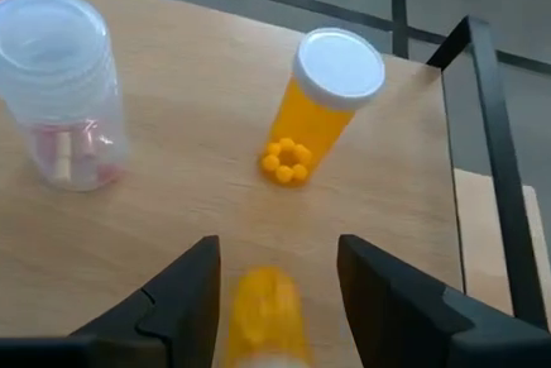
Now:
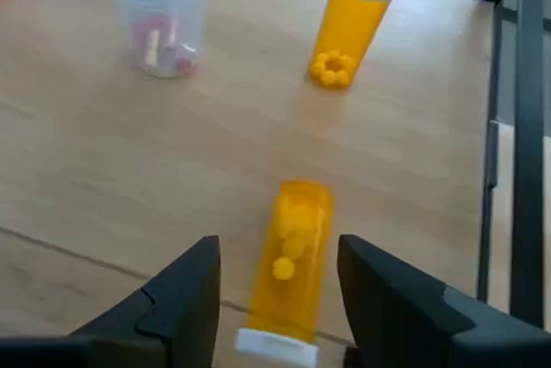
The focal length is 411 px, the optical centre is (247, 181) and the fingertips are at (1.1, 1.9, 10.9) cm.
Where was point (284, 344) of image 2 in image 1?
out of view
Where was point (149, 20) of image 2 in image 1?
[57, 129]
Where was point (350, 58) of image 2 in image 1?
[307, 150]
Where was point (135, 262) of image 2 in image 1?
out of view
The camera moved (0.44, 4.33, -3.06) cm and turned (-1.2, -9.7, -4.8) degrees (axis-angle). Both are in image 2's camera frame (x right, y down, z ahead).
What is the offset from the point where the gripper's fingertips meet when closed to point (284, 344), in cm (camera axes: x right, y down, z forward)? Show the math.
Same point in image 1: out of view, so can't triangulate
Estimated depth ≈ 12.6 cm
Right of the camera = (x - centre x) · depth / focal length = (284 - 247) · 12.6 / 411 = 1.1 cm
Down from the camera = (y - centre y) · depth / focal length = (344 - 181) · 12.6 / 411 = 5.0 cm
Offset = (right, down, depth) - fingertips = (1.1, 5.0, 12.6) - (1.1, 1.9, 10.9) = (0.0, 3.1, 1.7) cm
Between the fingers? no
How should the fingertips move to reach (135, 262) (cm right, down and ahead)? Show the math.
Same point in image 1: out of view, so can't triangulate
Estimated depth ≈ 15.4 cm
Right of the camera = (x - centre x) · depth / focal length = (135 - 247) · 15.4 / 411 = -4.2 cm
Down from the camera = (y - centre y) · depth / focal length = (262 - 181) · 15.4 / 411 = 3.0 cm
Offset = (right, down, depth) - fingertips = (-4.2, 3.0, 15.4) - (1.1, 1.9, 10.9) = (-5.3, 1.1, 4.5) cm
Between the fingers? no
